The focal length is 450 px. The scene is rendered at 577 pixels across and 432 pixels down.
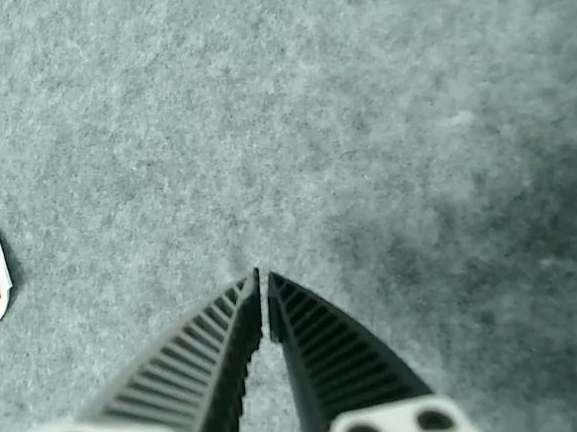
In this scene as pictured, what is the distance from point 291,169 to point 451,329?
67 mm

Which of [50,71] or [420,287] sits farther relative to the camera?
[50,71]

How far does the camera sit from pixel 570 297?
112 mm

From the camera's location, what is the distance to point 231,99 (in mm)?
159

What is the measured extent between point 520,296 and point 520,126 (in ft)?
0.143

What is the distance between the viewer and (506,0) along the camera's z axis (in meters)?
0.118

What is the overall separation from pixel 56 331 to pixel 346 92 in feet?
0.535

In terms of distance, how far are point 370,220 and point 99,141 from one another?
13.1 cm

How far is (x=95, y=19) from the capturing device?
0.207 meters

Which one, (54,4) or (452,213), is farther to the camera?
(54,4)

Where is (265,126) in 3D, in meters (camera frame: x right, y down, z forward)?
(-0.008, -0.030, 0.152)

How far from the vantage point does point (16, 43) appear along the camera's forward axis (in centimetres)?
23.9

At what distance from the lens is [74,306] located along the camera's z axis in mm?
197

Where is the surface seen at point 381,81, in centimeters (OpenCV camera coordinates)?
(2.7, -3.9, 13.3)

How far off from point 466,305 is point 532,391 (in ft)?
0.087

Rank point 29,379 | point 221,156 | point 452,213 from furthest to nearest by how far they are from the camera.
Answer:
point 29,379 > point 221,156 > point 452,213

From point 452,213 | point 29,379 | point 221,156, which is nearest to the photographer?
point 452,213

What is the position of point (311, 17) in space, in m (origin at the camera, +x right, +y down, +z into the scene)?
(0.007, -0.063, 0.144)

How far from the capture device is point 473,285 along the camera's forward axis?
121 millimetres

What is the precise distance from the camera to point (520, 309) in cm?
11.6

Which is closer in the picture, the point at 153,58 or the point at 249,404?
the point at 249,404

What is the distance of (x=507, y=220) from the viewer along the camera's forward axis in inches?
4.63

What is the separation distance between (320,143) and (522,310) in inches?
2.87
